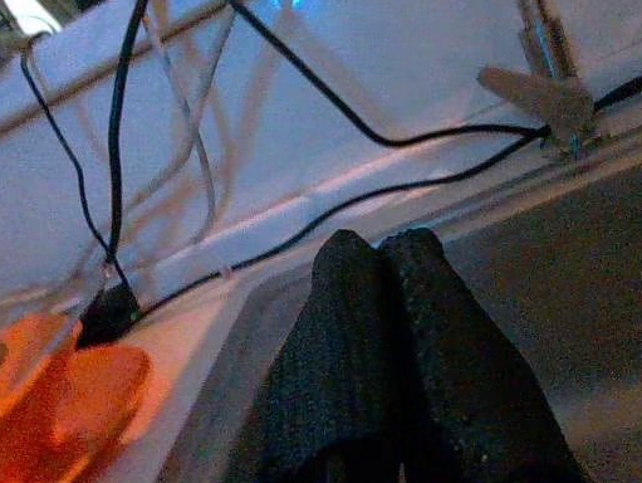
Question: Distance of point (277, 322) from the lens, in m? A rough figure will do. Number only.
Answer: 0.34

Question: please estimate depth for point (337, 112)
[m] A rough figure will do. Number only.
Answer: 0.40

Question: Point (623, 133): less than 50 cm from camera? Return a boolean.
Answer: True

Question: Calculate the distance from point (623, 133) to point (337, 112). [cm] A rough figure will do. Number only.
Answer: 21

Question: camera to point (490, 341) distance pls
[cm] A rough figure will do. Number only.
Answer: 7

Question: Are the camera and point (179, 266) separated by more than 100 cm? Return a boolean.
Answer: False

